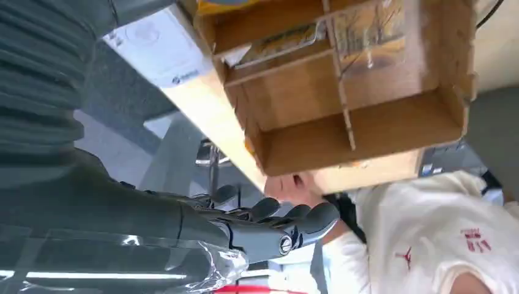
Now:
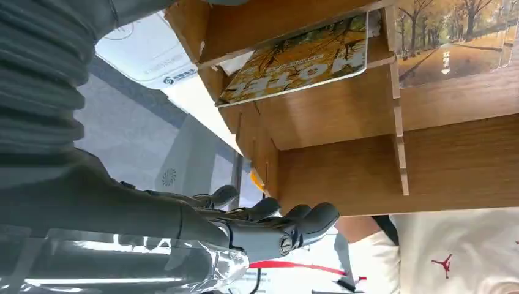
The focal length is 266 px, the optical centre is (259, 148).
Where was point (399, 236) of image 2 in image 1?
[366, 235]
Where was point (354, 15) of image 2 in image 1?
[309, 24]
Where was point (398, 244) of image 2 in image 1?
[366, 242]
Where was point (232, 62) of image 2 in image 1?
[234, 56]
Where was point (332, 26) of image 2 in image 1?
[296, 30]
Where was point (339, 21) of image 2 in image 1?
[300, 28]
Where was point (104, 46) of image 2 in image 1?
[133, 50]
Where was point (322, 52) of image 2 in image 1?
[291, 40]
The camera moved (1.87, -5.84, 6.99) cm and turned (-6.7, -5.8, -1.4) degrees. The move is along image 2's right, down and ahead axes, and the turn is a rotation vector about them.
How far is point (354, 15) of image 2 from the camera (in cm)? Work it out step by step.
In image 1: (309, 24)
Lens distortion: small
With the camera's turn undone = (309, 24) rotated by (6.7, 5.8, 1.4) degrees = (346, -18)
Disparity in y = -18 - 15 = -33 px
Pixels from centre = -18 - 148 = -166 px
Depth = (focal length · move down - pixels from centre · move ahead) / disparity = (266 · (-5.84) - (-166) · 6.99) / (-33) = (-1553.44 - (-1160.34)) / (-33) = -393.1 / (-33) = 11.9 cm
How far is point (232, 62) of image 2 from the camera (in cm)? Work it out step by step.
In image 1: (234, 56)
Lens distortion: small
With the camera's turn undone = (234, 56) rotated by (6.7, 5.8, 1.4) degrees = (263, 20)
Disparity in y = 20 - 62 = -42 px
Pixels from centre = 20 - 148 = -128 px
Depth = (focal length · move down - pixels from centre · move ahead) / disparity = (266 · (-5.84) - (-128) · 6.99) / (-42) = (-1553.44 - (-894.72)) / (-42) = -658.72 / (-42) = 15.7 cm
